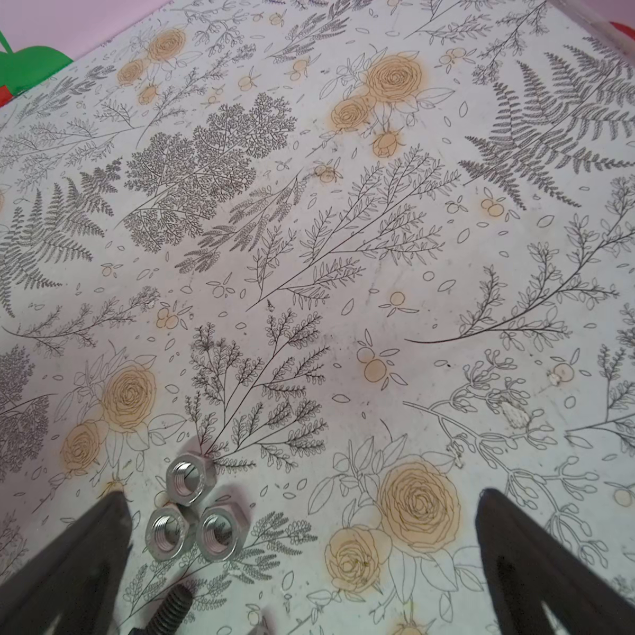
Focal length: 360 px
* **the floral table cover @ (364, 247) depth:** 9.0 inches
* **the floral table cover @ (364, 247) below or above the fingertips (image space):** above
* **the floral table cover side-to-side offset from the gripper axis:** right by 1.5 inches
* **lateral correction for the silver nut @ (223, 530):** left
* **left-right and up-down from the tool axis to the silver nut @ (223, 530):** left by 1.7 inches / down by 3.8 inches
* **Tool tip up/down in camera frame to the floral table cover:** up
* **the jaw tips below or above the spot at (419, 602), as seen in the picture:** above
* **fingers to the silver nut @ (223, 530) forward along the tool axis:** 2.3 inches
